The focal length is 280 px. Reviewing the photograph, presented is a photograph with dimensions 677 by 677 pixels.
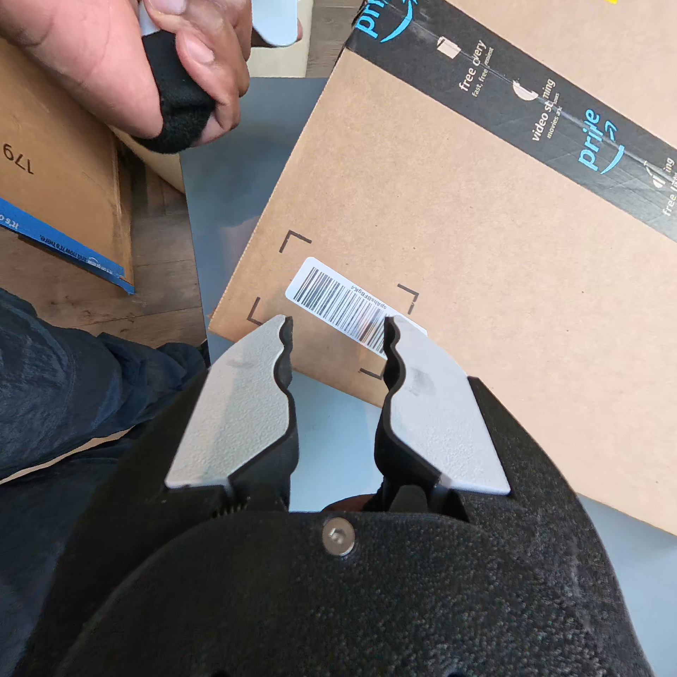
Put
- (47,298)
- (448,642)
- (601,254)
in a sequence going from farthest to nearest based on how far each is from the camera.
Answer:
(47,298)
(601,254)
(448,642)

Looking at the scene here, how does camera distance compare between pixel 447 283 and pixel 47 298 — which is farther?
pixel 47 298

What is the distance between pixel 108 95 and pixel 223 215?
0.16 meters

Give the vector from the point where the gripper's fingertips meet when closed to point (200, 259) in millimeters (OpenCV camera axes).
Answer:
(-131, -66, 127)

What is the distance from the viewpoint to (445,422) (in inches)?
3.00

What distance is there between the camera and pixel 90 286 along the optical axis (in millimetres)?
899

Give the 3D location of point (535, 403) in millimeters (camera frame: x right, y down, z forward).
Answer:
(114, 37, 165)

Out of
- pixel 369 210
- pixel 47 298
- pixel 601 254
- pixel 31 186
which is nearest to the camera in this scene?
pixel 369 210

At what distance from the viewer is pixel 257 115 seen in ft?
0.97

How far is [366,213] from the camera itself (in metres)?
0.15

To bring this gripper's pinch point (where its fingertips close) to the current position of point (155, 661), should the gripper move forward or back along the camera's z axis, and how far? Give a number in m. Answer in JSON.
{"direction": "back", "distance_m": 0.107}

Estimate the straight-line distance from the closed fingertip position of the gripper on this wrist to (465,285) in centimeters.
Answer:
7.8

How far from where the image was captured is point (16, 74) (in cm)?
50.0

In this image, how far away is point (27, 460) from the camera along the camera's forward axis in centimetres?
27.3

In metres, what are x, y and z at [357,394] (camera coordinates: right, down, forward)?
(0.010, 0.030, 0.153)

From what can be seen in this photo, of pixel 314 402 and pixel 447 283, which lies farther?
pixel 314 402

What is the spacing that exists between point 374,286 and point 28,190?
70.7 cm

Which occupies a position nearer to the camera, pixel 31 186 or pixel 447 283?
pixel 447 283

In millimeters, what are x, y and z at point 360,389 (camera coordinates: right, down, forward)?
(12, 28, 153)

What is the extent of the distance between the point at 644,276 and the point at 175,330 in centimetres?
104.4

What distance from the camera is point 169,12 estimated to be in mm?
123

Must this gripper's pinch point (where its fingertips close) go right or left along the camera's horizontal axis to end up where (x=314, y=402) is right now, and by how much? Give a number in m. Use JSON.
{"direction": "left", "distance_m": 0.023}

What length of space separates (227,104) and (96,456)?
398 millimetres

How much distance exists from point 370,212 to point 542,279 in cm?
11.0

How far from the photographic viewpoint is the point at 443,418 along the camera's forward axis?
77mm

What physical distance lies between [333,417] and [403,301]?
159 mm

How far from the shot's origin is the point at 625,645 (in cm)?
4.2
